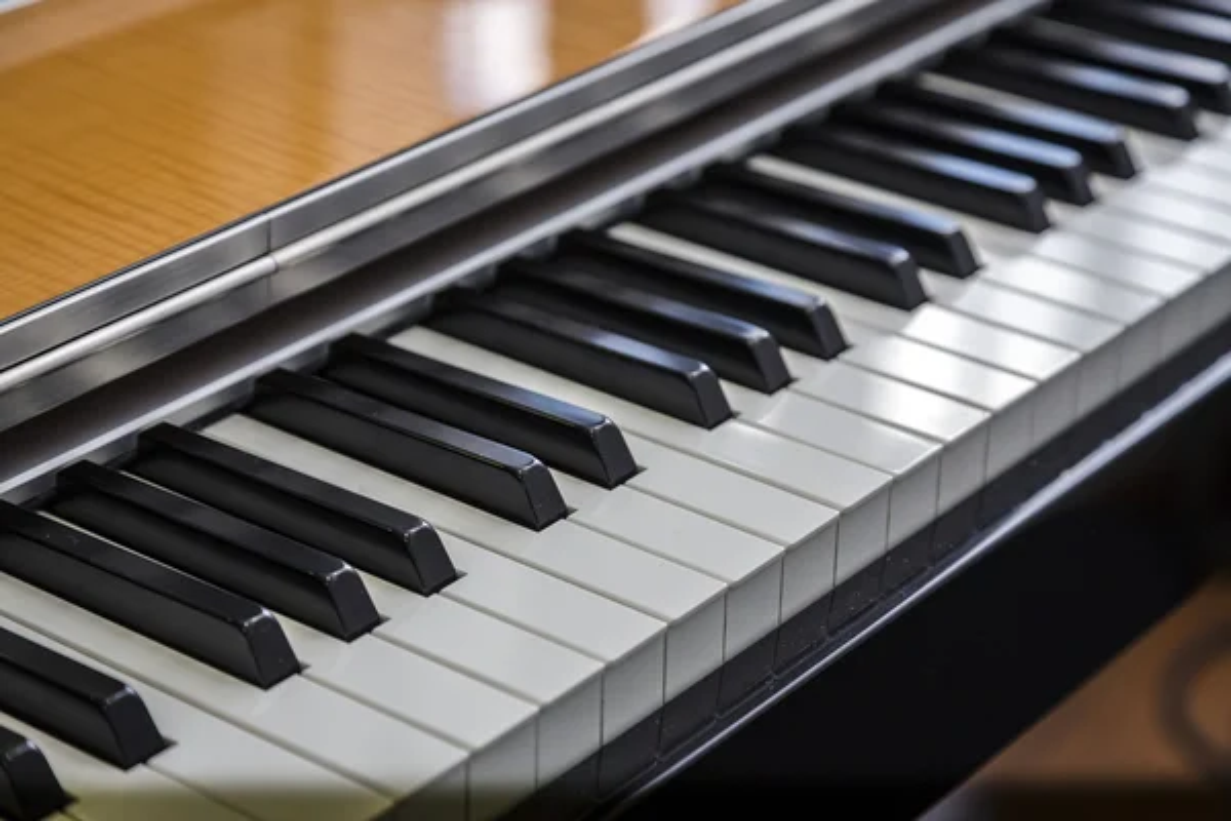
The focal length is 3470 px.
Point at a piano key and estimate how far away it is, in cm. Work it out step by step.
Location: (538, 553)
Edges: (214, 425), (719, 631)
Span in the image = √((719 − 214)² + (631 − 425)²) = 545 px
Real span ≈ 13.1 cm
Distance = focal length × real span / span in the image = 3470 × 13.1 / 545 = 83.4 cm
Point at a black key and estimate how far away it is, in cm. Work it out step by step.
Location: (218, 549)
Edges: (58, 479), (378, 618)
Span in the image = √((378 − 58)² + (618 − 479)²) = 349 px
Real span ≈ 8.3 cm
Distance = focal length × real span / span in the image = 3470 × 8.3 / 349 = 82.5 cm
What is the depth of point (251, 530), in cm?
82.9
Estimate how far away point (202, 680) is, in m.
0.79
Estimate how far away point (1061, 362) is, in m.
0.94
